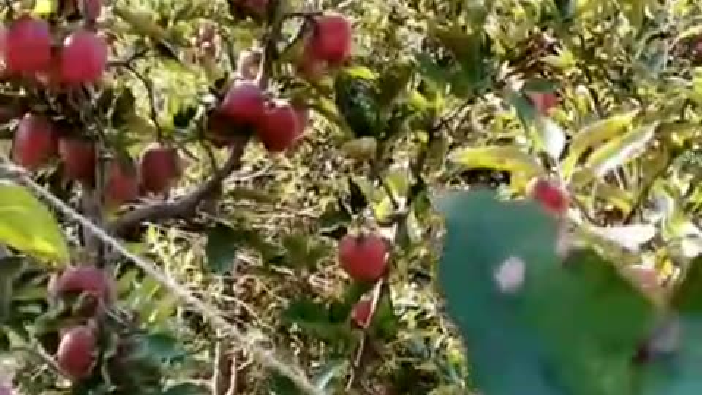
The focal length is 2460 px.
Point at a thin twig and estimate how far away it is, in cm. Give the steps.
Pixel: (183, 201)
Edge pixels: (113, 233), (247, 139)
Apparent span = √((247 - 113)² + (233 - 139)²) = 164 px
Physical span ≈ 22.1 cm
Depth = focal length · physical span / apparent span = 2460 · 22.1 / 164 = 331.5 cm
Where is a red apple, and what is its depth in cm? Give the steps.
Pixel: (82, 283)
Edge pixels: (50, 283), (111, 284)
Apparent span = √((111 - 50)² + (284 - 283)²) = 61 px
Physical span ≈ 7.7 cm
Depth = focal length · physical span / apparent span = 2460 · 7.7 / 61 = 310.5 cm
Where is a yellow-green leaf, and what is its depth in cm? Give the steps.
Pixel: (497, 160)
Edge pixels: (451, 154), (540, 164)
Apparent span = √((540 - 451)² + (164 - 154)²) = 90 px
Physical span ≈ 10.1 cm
Depth = focal length · physical span / apparent span = 2460 · 10.1 / 90 = 276.1 cm
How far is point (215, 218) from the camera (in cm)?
334.1
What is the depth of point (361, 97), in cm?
341.6
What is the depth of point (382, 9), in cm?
405.8
